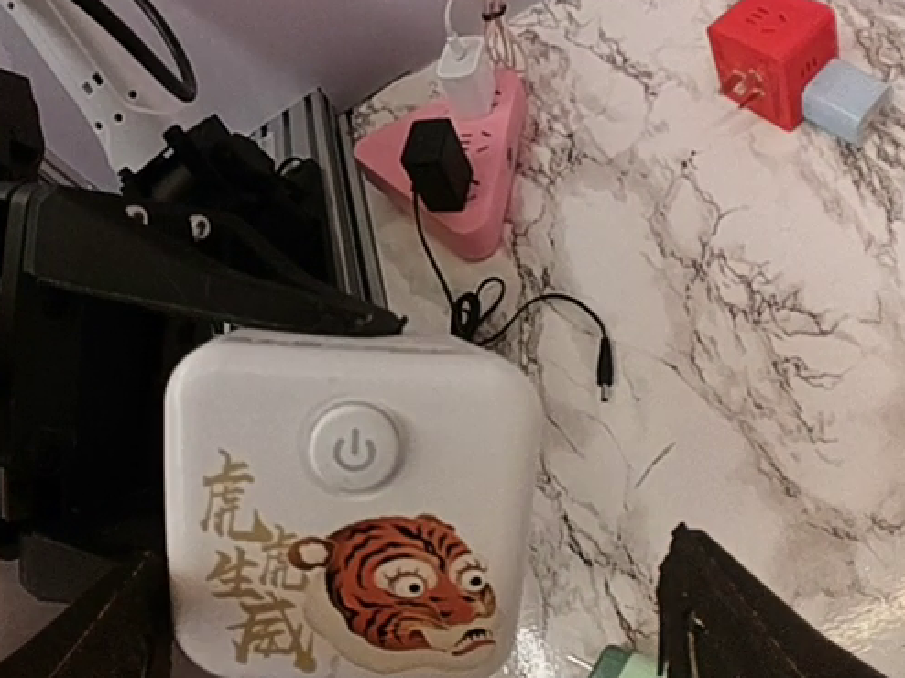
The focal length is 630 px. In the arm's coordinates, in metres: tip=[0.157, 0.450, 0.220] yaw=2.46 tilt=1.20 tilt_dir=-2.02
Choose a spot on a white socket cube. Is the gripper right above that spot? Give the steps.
White socket cube: pixel (352, 512)
Where the gripper would land: (408, 589)
Gap right in the picture ≈ 0.002 m
Gap up in the picture ≈ 0.009 m
Picture right, in the arm's axes = (cos(yaw), sin(yaw)) = (cos(2.46), sin(2.46)) = (-0.777, 0.630)
Picture up, in the arm's axes = (-sin(yaw), cos(yaw)) = (-0.630, -0.777)
Move = gap right × picture right + gap up × picture up = 0.002 × (-0.777, 0.630) + 0.009 × (-0.630, -0.777) = (-0.007, -0.006) m
Target = tip + move = (0.157, 0.450) + (-0.007, -0.006) = (0.150, 0.444) m
Length of the move = √((-0.007)² + (-0.006)²) = 0.009 m
Lined up (within 0.02 m)? 0.009 < 0.02, so yes
